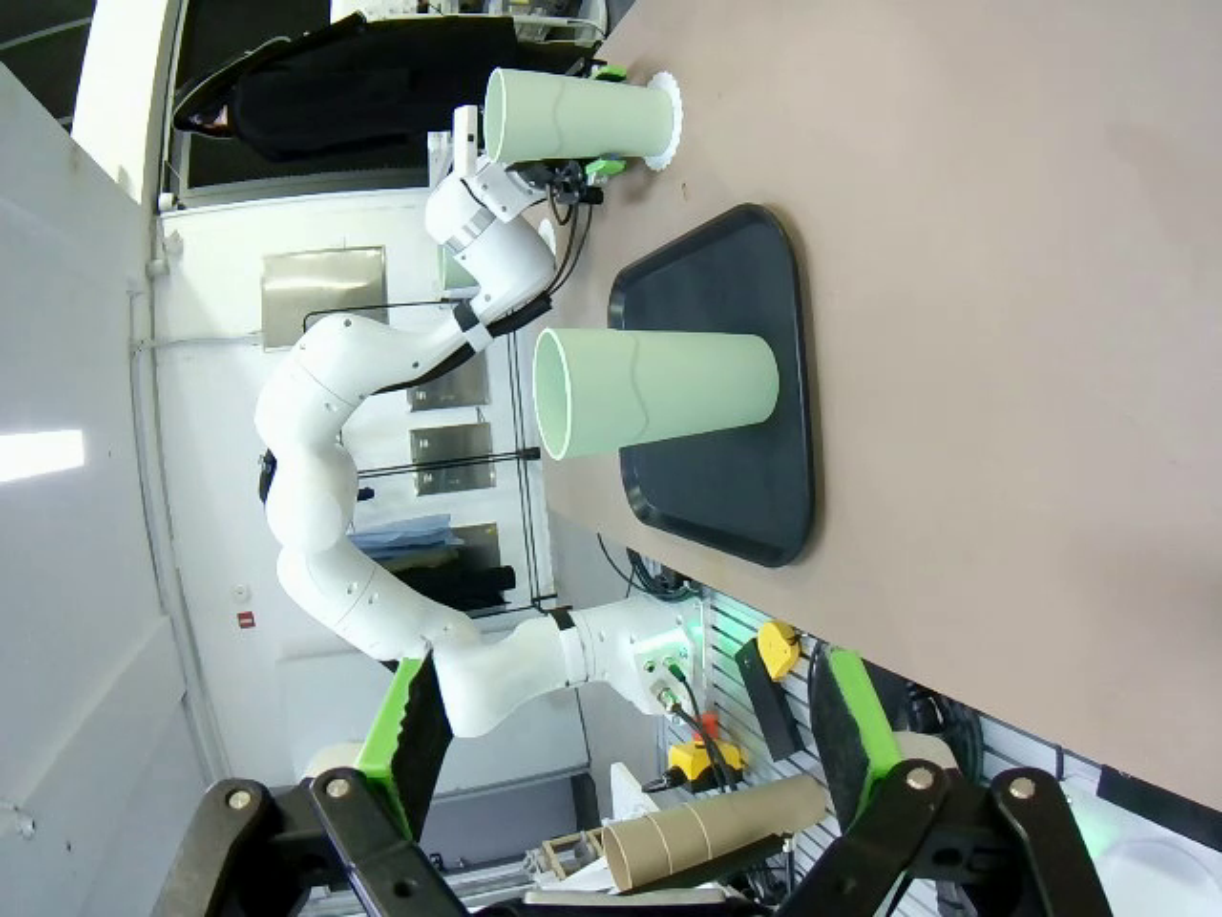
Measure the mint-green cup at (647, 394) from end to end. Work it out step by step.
Real size: about 17.0 cm
Endpoints: (535, 394), (776, 394)
Size in pixels = 776 - 535 = 241 px
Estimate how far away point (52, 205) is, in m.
2.092
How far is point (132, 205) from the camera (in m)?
3.013
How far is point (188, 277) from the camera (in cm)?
350.8
